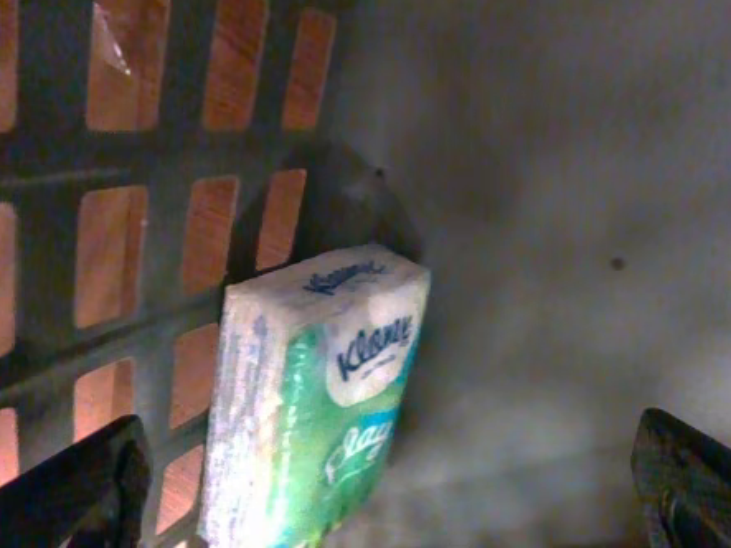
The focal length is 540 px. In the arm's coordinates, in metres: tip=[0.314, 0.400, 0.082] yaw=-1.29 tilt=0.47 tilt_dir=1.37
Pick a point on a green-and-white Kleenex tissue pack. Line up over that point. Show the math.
Green-and-white Kleenex tissue pack: at (319, 339)
Going straight down, the gripper lands at: (482, 327)
Offset right in the image: about -0.023 m
Offset up in the image: about 0.011 m, after correcting for the viewing angle (in raw pixels, the point is below the landing spot)
Image right, in the arm's axes = (cos(yaw), sin(yaw)) = (cos(-1.29), sin(-1.29)) = (0.277, -0.961)
Image up, in the arm's axes = (-sin(yaw), cos(yaw)) = (0.961, 0.277)
Move = offset right * image right + offset up * image up = -0.023 * (0.277, -0.961) + 0.011 * (0.961, 0.277) = (0.004, 0.025) m
New position = tip + move = (0.314, 0.400) + (0.004, 0.025) = (0.318, 0.425) m
Length of the move = sqrt(0.004^2 + 0.025^2) = 0.025 m
Lined up before moving (within 0.02 m)? 0.025 >= 0.02, so no
